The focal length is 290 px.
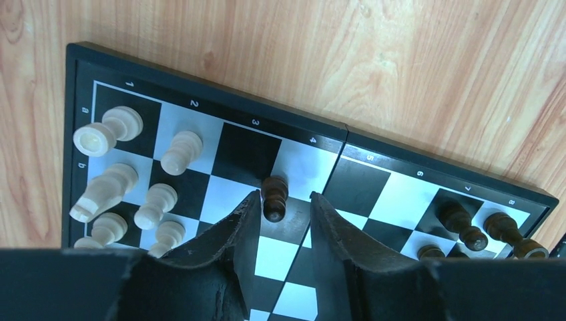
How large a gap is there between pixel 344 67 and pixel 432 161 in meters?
0.072

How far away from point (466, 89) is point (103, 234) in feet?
0.709

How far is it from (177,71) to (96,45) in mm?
41

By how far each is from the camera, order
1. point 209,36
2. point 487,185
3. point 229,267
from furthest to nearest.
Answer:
1. point 487,185
2. point 209,36
3. point 229,267

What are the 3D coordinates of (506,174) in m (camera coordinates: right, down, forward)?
(0.141, 0.007, 0.184)

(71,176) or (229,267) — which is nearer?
(229,267)

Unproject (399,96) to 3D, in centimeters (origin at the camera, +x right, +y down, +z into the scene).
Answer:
(6.2, -3.7, 16.1)

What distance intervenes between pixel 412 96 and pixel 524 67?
0.062 metres

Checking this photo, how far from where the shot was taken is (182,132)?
14.7 cm

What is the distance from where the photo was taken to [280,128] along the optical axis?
0.150 meters

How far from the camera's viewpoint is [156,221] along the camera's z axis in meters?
0.142

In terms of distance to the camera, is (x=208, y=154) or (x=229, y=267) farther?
(x=208, y=154)

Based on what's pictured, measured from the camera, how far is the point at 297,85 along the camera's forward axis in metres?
0.157

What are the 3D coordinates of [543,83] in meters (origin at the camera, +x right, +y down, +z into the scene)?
(0.144, -0.045, 0.161)

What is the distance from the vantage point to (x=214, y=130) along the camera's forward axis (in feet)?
0.491

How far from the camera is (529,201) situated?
17.3 centimetres

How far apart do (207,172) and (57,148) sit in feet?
0.306

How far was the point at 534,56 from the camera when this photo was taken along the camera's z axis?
0.155 metres

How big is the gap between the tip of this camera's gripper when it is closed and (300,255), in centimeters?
5.5

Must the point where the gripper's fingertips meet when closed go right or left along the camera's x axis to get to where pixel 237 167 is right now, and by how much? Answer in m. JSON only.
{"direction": "left", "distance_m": 0.026}

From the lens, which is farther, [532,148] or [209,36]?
[532,148]

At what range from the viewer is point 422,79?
0.518ft

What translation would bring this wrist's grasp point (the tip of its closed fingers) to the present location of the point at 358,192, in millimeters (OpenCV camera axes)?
(42, 0, 18)

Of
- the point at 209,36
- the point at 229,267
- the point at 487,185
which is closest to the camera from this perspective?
the point at 229,267

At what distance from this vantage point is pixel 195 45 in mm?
148

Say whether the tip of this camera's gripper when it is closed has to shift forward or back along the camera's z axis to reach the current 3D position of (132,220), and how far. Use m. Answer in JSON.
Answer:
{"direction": "forward", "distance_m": 0.021}

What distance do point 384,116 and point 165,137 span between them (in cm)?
12.1
